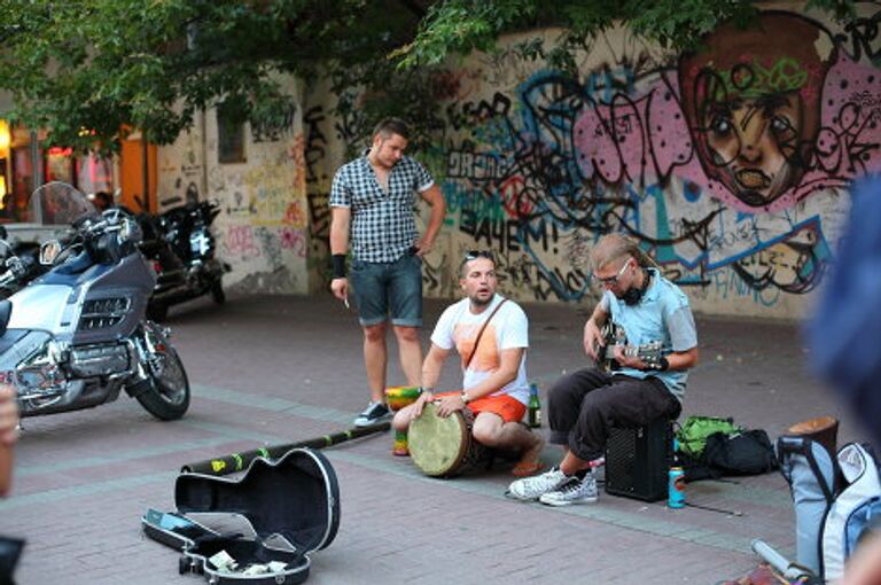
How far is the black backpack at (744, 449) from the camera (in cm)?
681.2
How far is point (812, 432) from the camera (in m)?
5.309
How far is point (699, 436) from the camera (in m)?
6.906
